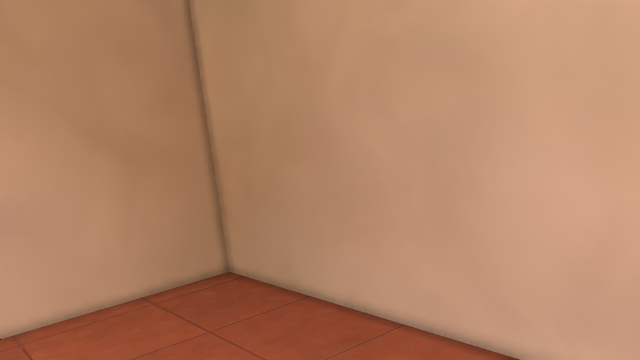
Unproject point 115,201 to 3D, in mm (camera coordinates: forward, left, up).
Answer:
(2072, 702, -74)

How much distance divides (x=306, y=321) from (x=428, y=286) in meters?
0.40

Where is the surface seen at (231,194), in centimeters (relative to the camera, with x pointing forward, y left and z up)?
(221.1, 32.4, -5.3)

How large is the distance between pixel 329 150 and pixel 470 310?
58.7cm

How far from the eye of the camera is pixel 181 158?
2.21 metres

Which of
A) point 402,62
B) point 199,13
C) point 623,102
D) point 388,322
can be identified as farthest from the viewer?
point 199,13

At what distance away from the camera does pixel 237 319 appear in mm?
1773

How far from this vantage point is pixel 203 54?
2.20m

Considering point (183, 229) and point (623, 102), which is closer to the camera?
point (623, 102)

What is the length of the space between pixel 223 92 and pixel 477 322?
1.21 m

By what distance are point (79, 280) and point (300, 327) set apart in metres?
0.83

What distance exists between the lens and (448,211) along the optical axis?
137.1cm

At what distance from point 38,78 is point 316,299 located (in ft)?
3.69

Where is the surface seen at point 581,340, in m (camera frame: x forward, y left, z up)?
(1.155, -0.500, -0.307)

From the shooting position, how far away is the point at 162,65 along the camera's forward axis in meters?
2.16

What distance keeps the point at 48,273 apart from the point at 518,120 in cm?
153.7

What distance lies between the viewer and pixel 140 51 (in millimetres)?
2113

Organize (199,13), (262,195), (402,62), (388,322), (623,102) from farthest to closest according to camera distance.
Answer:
(199,13) > (262,195) > (388,322) > (402,62) > (623,102)

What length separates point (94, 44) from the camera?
6.627ft

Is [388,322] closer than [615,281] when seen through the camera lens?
No

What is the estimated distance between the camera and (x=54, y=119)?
195.1cm

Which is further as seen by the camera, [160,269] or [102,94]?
[160,269]

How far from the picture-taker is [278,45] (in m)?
1.80
